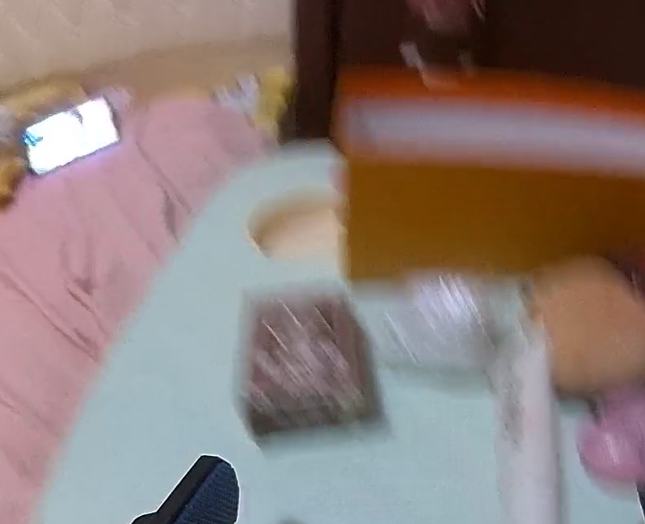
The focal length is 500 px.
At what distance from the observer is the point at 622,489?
11.1cm

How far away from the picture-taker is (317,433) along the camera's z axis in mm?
146

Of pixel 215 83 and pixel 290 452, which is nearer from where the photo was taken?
pixel 290 452

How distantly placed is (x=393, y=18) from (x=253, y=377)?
0.732 meters

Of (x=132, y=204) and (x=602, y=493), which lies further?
(x=132, y=204)

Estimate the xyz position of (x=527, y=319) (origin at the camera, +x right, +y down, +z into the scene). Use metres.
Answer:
(0.069, 0.019, 0.158)

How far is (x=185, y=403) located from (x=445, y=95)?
0.230 metres

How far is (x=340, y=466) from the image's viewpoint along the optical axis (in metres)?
0.138

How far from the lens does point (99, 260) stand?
17.18 inches

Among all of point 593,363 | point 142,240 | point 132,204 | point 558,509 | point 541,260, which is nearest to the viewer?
point 558,509

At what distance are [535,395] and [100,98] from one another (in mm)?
798

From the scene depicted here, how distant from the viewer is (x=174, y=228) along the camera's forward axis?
0.462m

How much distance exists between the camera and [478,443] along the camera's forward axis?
0.136m

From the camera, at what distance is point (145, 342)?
19.7 cm

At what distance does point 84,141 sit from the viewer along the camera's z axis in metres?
0.718

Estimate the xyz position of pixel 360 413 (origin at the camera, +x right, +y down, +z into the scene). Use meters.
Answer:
(0.010, 0.044, 0.142)

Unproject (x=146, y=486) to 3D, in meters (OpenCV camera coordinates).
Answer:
(-0.060, 0.068, 0.141)

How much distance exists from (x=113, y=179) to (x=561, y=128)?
0.515 m

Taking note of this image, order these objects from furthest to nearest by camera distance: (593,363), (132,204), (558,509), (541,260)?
(132,204) > (541,260) > (593,363) > (558,509)

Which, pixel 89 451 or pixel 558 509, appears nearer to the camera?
pixel 558 509

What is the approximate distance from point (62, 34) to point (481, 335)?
0.965m

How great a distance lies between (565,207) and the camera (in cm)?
18.3

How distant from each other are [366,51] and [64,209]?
0.517 metres
